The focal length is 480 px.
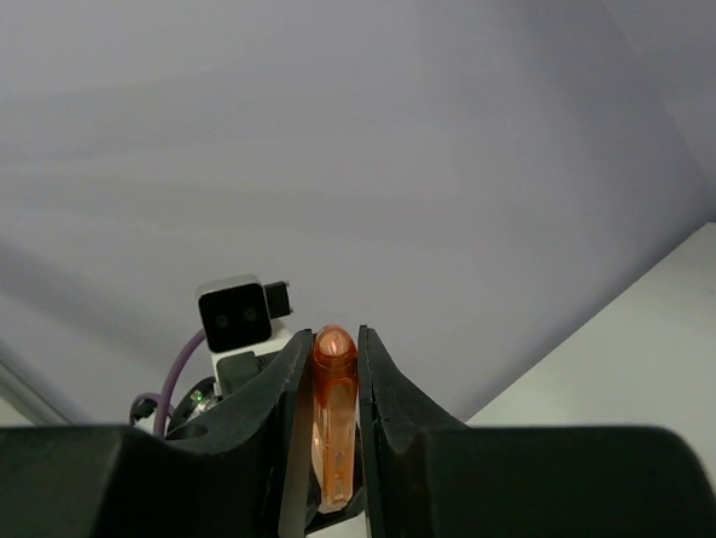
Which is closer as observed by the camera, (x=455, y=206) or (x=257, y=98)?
(x=257, y=98)

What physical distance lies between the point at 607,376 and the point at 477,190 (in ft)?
1.04

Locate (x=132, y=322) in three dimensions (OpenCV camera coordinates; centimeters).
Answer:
(-33.7, 7.9, 70.6)

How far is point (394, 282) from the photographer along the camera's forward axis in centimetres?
73.9

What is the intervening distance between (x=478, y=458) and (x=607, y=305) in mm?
840

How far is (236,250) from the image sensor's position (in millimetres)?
697

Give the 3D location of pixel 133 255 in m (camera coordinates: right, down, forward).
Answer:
(-0.323, -0.019, 0.682)

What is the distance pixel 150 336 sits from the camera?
71.5 cm

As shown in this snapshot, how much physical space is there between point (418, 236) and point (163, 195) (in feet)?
1.22

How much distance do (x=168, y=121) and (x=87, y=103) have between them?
0.10 m

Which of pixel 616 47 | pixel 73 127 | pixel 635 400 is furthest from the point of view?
pixel 616 47

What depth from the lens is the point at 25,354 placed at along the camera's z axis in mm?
697

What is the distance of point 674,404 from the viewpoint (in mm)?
545

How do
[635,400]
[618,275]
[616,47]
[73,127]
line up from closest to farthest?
[635,400], [73,127], [616,47], [618,275]

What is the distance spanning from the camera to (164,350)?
28.46 inches

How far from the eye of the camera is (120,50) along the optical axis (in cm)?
61.8

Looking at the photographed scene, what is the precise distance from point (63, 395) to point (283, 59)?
1.962 ft

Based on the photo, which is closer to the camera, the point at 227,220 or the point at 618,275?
the point at 227,220

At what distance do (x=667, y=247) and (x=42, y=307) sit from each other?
972 mm

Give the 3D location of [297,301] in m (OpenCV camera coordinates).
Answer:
(-0.092, 0.050, 0.725)

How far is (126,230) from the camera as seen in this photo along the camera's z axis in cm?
67.2

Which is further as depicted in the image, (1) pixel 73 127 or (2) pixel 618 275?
(2) pixel 618 275

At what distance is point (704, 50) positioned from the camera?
631mm
